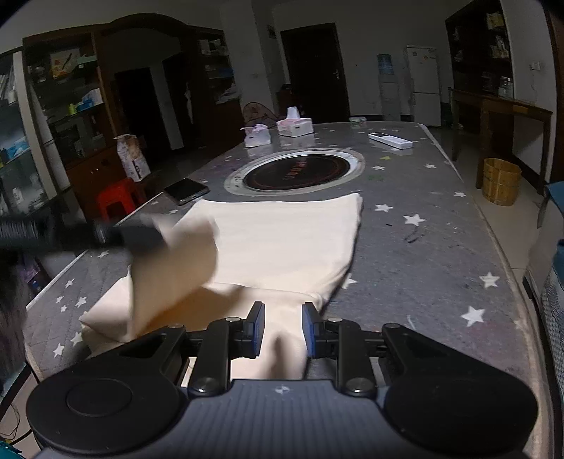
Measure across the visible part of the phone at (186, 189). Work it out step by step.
Actual span: about 7.9 cm
Opposite edges: (169, 198), (201, 183)
Span in pixels = sqrt((201 - 169)^2 + (198 - 183)^2) = 35 px
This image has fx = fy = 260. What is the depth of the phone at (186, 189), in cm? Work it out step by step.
Depth = focal length * actual span / span in pixels = 260 * 7.9 / 35 = 58.7 cm
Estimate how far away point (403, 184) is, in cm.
40.4
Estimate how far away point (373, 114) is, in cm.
415.1
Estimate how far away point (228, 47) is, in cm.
337.1
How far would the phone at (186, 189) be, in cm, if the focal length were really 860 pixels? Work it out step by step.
Depth = focal length * actual span / span in pixels = 860 * 7.9 / 35 = 194.1 cm
